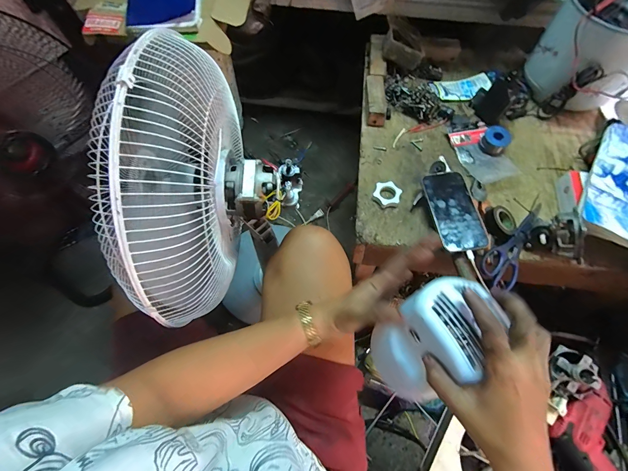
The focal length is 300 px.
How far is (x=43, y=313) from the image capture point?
0.914 meters

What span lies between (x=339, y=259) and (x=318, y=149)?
2.207ft

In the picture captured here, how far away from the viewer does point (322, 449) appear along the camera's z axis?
1.325 ft

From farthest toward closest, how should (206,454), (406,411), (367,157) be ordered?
(406,411)
(367,157)
(206,454)

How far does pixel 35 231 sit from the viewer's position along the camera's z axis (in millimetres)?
777

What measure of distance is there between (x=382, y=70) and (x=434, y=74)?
14.3 centimetres

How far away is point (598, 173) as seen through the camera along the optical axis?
53.7cm

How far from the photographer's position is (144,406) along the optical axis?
0.302 metres

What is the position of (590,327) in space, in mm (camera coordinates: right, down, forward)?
(657, 218, 720)

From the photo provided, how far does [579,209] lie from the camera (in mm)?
515

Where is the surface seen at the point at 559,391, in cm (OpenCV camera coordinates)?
(47.3, 30.0, 58.1)

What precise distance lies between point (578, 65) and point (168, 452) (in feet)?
2.963

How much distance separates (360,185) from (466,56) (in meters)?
0.503

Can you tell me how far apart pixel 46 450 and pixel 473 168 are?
725mm

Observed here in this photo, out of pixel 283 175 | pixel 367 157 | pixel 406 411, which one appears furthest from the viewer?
pixel 406 411

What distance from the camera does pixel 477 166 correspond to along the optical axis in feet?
2.055

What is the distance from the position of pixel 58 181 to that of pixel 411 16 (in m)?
0.915

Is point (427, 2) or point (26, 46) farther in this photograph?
point (427, 2)

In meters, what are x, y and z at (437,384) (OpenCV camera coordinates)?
(0.121, 0.146, 0.298)

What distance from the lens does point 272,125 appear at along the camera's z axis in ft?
3.778

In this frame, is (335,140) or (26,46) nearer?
(26,46)

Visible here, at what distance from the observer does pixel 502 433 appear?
0.258 meters
